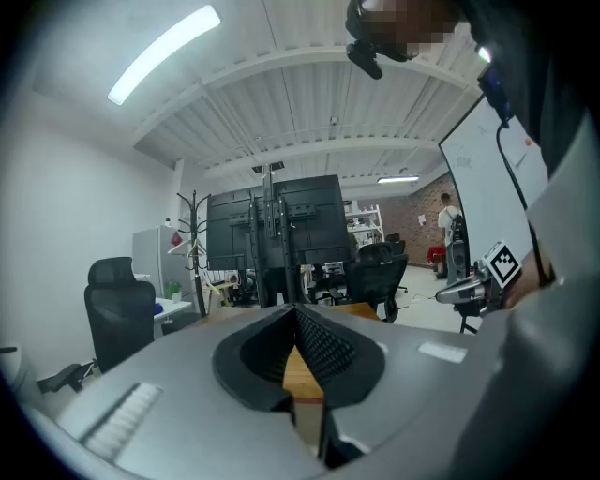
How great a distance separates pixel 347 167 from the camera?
3.083 m

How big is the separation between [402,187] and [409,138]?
1794 millimetres

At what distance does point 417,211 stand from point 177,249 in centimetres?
536.9

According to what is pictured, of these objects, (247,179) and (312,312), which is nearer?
(312,312)

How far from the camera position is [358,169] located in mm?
3197

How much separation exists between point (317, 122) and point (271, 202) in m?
1.748

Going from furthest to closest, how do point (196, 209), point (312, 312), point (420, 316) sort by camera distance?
point (420, 316), point (196, 209), point (312, 312)

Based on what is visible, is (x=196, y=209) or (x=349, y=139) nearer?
(x=196, y=209)

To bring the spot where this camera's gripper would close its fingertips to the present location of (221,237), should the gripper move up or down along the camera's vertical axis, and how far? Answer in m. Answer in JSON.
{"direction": "up", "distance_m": 0.055}

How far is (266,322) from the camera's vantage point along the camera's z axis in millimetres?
82

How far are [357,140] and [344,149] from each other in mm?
313

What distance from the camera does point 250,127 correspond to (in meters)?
1.698

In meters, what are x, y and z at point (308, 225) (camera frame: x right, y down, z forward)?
(0.078, -0.091, 1.023)

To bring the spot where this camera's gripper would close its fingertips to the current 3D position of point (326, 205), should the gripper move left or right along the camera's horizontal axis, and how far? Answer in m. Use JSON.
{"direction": "right", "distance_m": 0.205}

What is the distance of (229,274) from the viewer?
6.669 feet

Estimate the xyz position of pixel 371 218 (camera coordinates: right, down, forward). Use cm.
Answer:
(196.0, -50.8, 350.7)

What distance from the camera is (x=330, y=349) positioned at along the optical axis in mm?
70

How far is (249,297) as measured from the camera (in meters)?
2.817

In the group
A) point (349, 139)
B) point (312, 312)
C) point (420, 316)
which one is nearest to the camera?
point (312, 312)

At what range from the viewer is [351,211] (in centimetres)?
352.6

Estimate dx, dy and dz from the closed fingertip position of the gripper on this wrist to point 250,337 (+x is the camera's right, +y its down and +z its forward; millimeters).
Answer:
(-33, -1, -47)

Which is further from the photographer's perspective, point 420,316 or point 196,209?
point 420,316

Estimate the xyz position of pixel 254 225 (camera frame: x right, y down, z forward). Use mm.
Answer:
(-294, -84, 927)

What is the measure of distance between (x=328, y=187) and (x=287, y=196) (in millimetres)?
330

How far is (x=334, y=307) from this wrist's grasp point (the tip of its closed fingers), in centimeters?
76.9

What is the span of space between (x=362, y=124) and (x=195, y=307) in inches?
145.06

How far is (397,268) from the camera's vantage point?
92.0cm
